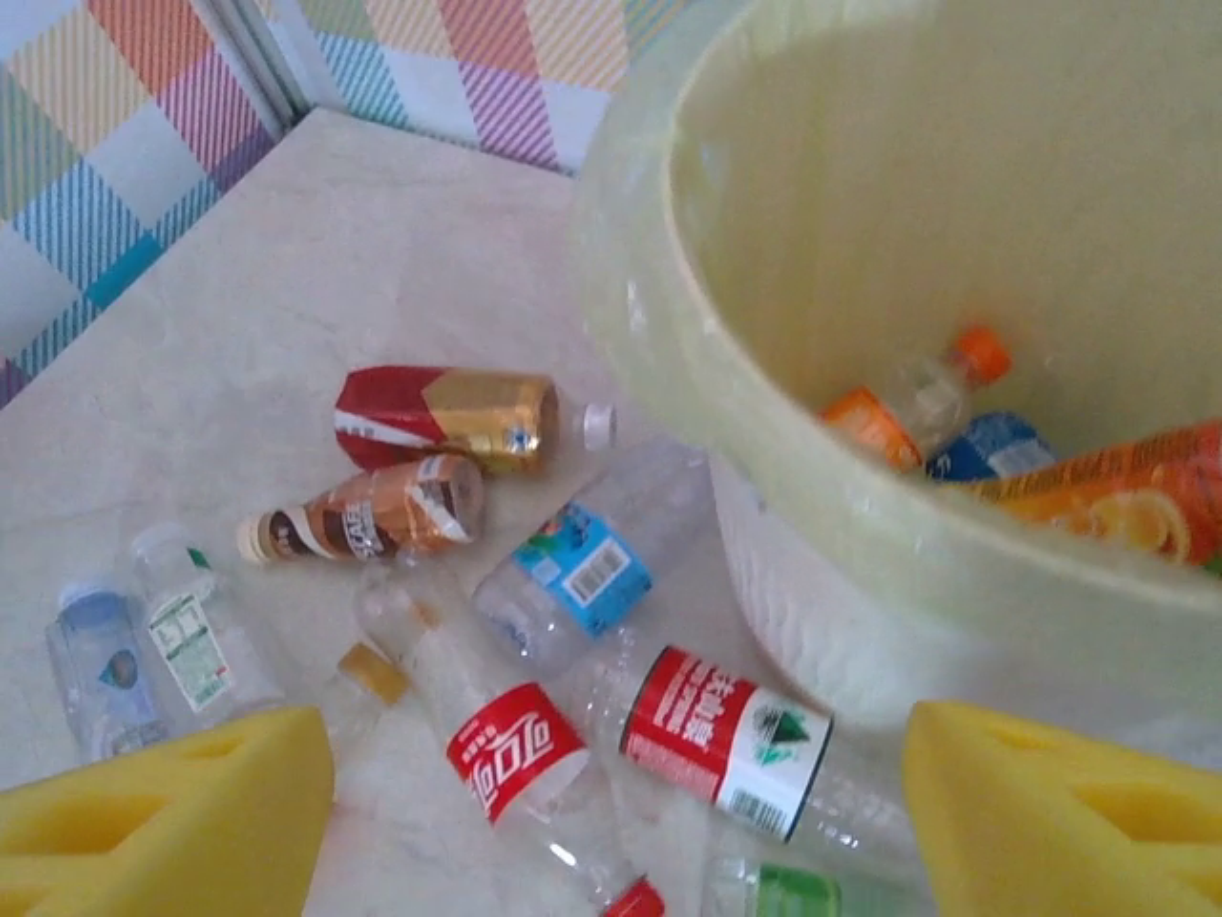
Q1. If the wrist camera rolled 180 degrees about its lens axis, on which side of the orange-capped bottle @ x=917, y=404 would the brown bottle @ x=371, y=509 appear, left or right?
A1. right

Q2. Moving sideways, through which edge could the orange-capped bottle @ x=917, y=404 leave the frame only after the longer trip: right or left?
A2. left

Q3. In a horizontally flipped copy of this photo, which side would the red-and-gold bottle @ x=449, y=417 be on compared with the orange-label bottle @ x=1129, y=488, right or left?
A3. right

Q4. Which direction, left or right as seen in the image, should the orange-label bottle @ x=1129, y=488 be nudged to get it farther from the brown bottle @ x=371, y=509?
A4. right

